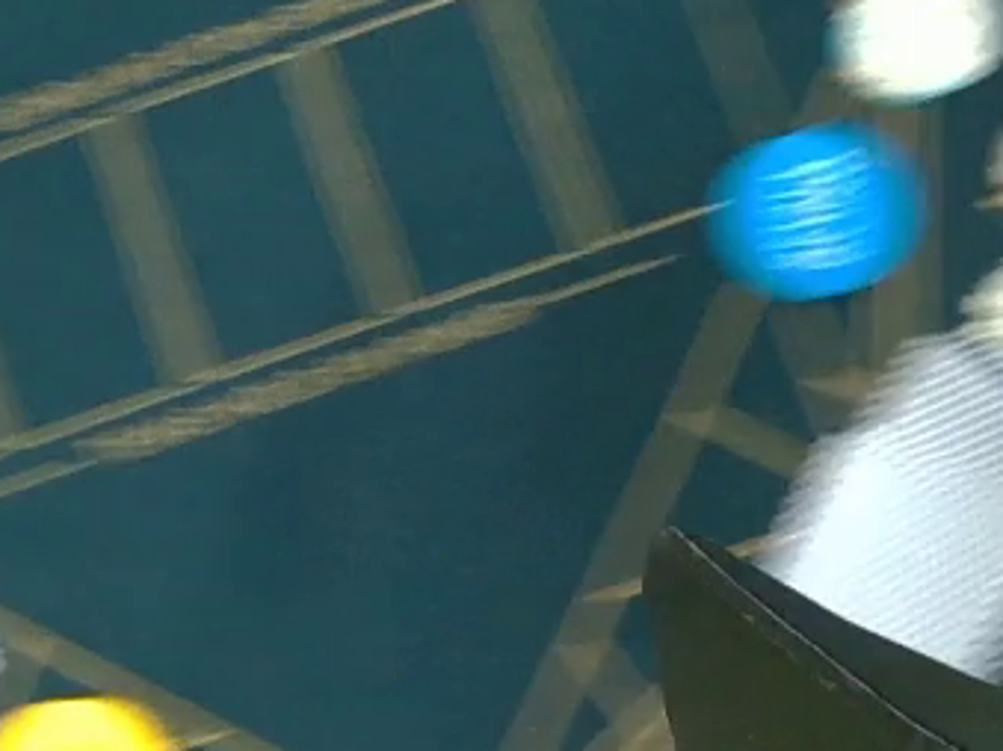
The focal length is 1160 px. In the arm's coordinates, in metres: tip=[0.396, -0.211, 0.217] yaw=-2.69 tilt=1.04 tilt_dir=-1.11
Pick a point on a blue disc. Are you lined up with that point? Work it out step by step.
Blue disc: pixel (823, 205)
Spot straight below the gripper: (344, 582)
Gap right in the image ~ 0.143 m
Gap up in the image ~ 0.110 m
Image right, in the arm's axes = (cos(yaw), sin(yaw)) = (cos(-2.69), sin(-2.69)) = (-0.900, -0.436)
Image up, in the arm's axes = (-sin(yaw), cos(yaw)) = (0.436, -0.900)
Move = gap right * image right + gap up * image up = 0.143 * (-0.900, -0.436) + 0.110 * (0.436, -0.900) = (-0.081, -0.161) m
Target = tip + move = (0.396, -0.211) + (-0.081, -0.161) = (0.315, -0.372) m
Distance to move = sqrt((-0.081)**2 + (-0.161)**2) = 0.180 m
Lined up (within 0.02 m)? 0.180 >= 0.02, so no
